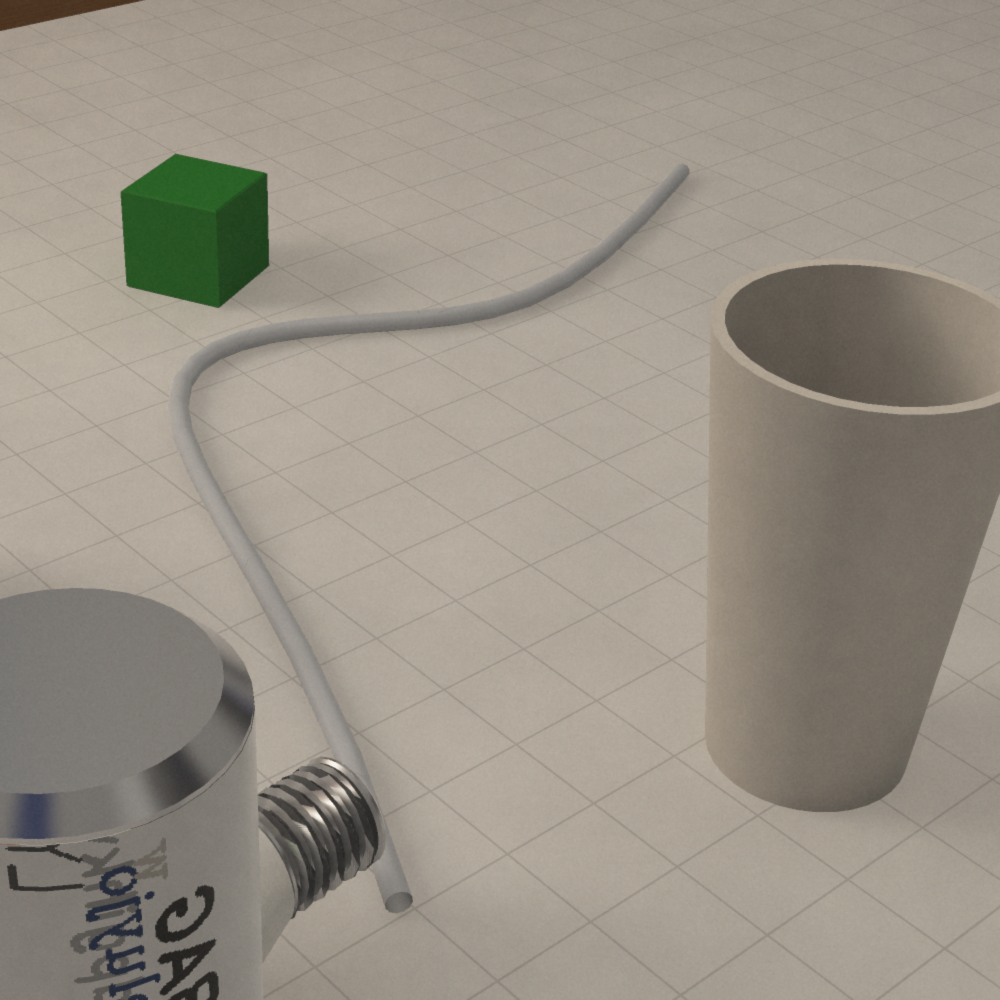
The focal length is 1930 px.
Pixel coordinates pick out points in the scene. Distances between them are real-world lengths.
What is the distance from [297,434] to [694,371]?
13.3 centimetres

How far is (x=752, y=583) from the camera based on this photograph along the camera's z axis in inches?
16.50

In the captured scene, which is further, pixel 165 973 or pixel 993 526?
pixel 993 526

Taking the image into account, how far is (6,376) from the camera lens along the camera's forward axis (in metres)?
0.602

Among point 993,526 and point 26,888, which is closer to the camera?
point 26,888

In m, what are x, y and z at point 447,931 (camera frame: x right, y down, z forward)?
(-0.011, 0.092, 0.412)

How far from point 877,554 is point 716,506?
39 millimetres

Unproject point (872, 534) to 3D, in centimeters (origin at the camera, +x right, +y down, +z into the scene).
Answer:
(7.7, 0.7, 39.8)

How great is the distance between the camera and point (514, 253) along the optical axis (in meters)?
0.693

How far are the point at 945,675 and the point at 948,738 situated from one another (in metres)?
0.026

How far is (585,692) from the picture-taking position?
19.00 inches

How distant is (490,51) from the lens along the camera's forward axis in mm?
867

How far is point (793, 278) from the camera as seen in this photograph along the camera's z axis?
0.433 m

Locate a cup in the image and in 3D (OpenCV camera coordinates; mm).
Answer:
(841, 517), at (70, 4, 396)

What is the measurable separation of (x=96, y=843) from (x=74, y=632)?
3.8 cm

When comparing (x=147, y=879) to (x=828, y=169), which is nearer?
(x=147, y=879)

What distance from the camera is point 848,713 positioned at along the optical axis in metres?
0.429

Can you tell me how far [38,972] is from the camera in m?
0.257
